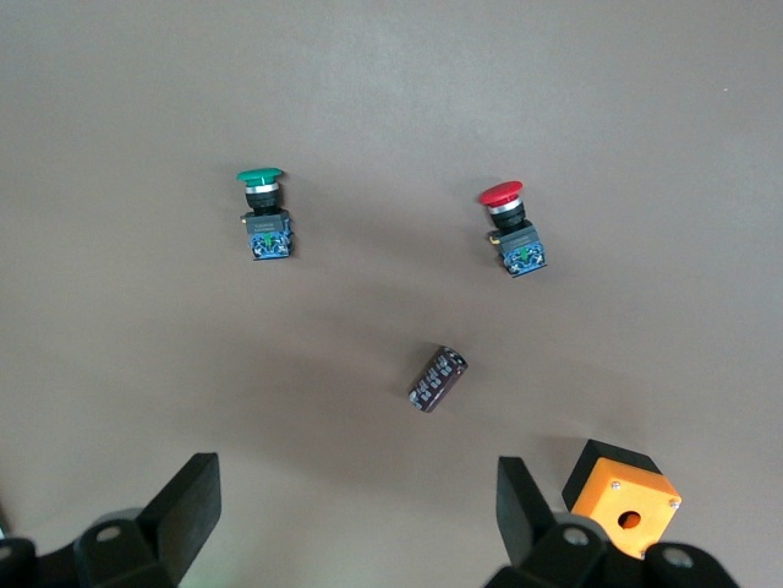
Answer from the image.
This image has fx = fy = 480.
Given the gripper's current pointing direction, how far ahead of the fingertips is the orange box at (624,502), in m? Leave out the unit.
0.258
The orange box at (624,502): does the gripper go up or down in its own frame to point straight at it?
down
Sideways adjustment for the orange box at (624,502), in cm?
22.9 to the right
